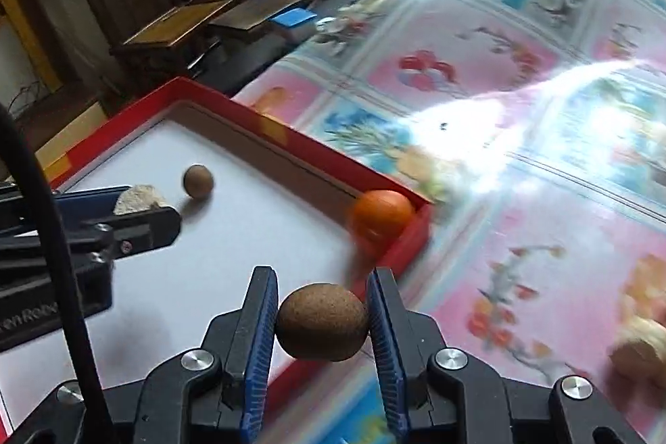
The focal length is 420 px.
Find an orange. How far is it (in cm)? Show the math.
Location: (380, 215)
Opposite edges: (356, 241), (400, 193)
Apparent size = sqrt((400 - 356)^2 + (241 - 193)^2) = 65 px
Actual size ≈ 3.2 cm
Distance from the camera = focal length * actual size / apparent size = 420 * 3.2 / 65 = 20.7 cm
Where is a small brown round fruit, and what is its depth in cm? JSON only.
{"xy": [320, 319], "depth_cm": 10.7}
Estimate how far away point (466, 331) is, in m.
0.178
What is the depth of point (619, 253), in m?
0.178
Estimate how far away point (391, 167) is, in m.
0.266
